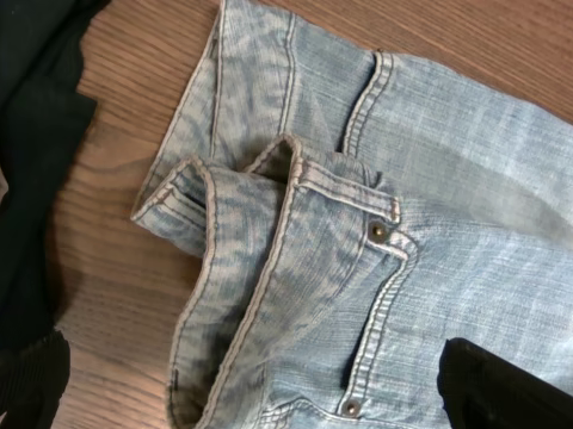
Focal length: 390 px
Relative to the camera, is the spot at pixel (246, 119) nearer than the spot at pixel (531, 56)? Yep
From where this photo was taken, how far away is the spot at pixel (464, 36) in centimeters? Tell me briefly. Roughly 26 centimeters from the viewpoint.
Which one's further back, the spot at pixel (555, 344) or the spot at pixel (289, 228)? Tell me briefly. Looks like the spot at pixel (555, 344).
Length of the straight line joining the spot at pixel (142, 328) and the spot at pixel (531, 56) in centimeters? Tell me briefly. I get 30 centimeters.
